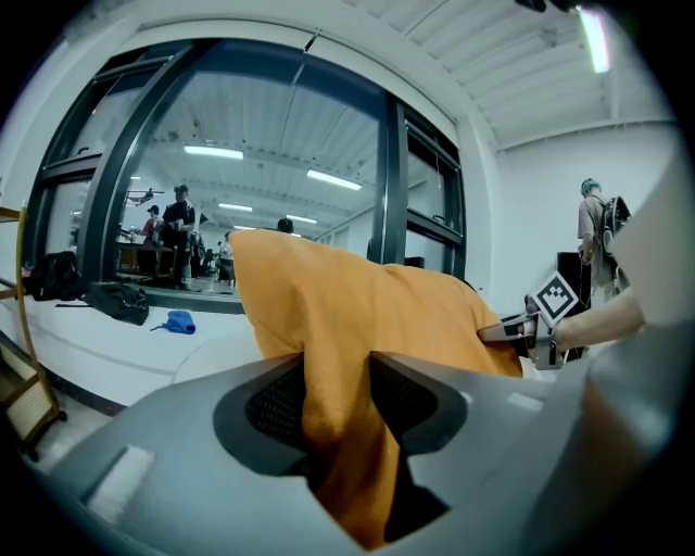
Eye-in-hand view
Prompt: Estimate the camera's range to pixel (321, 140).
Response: 2.311 m

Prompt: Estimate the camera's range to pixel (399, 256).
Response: 0.920 m

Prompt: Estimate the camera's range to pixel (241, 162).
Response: 2.778 m

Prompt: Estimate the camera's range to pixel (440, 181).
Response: 1.504 m

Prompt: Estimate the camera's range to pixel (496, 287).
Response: 1.198 m

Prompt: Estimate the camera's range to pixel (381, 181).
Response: 1.067 m

